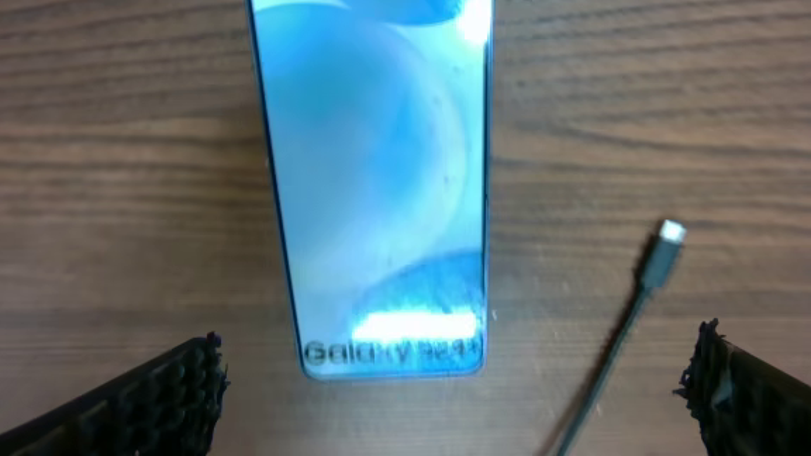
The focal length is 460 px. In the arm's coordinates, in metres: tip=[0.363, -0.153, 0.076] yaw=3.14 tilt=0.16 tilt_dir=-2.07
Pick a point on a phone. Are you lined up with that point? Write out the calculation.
Phone: pixel (372, 20)
Spot straight below the gripper: (425, 231)
Error right in the image ≈ -0.017 m
Error up in the image ≈ 0.071 m
Image right, in the arm's axes = (cos(yaw), sin(yaw)) = (cos(3.14), sin(3.14)) = (-1.000, 0.002)
Image up, in the arm's axes = (-sin(yaw), cos(yaw)) = (-0.002, -1.000)
Move = error right × image right + error up × image up = -0.017 × (-1.000, 0.002) + 0.071 × (-0.002, -1.000) = (0.017, -0.071) m
Goal = tip + move = (0.363, -0.153) + (0.017, -0.071) = (0.380, -0.224) m
Length of the move = √(0.017² + (-0.071)²) = 0.073 m
Lined up (within 0.02 m)? 0.073 ≥ 0.02, so no
